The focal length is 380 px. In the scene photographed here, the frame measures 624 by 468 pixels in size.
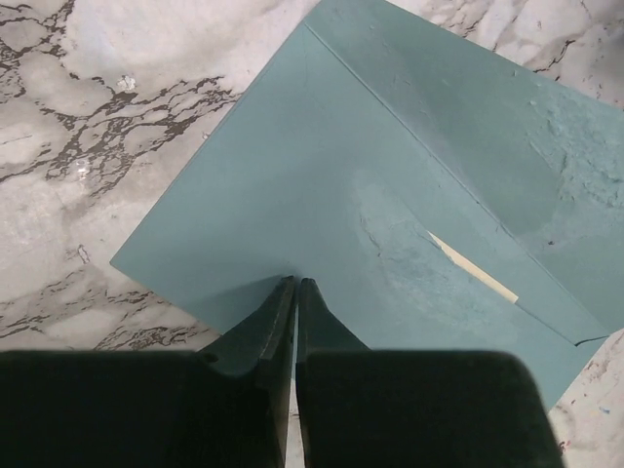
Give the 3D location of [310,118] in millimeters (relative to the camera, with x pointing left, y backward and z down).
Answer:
(2, -144, -45)

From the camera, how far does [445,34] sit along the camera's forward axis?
15.3cm

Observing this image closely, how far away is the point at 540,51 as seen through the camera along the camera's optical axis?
0.167m

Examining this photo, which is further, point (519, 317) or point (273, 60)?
point (519, 317)

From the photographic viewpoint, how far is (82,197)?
12.8cm

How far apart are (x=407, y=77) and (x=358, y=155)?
0.120ft

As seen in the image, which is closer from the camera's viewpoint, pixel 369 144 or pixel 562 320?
pixel 369 144

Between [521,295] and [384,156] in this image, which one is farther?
[521,295]

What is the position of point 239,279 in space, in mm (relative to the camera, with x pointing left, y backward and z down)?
(29, -148, 16)

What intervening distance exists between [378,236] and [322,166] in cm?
3.8

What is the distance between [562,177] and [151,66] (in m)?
0.178

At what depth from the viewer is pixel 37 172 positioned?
0.123m

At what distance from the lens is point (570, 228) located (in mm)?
182

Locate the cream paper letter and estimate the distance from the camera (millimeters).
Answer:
(473, 268), 176 millimeters

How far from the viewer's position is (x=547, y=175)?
0.173 meters

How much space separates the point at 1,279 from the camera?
0.413 ft

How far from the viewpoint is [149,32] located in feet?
0.409
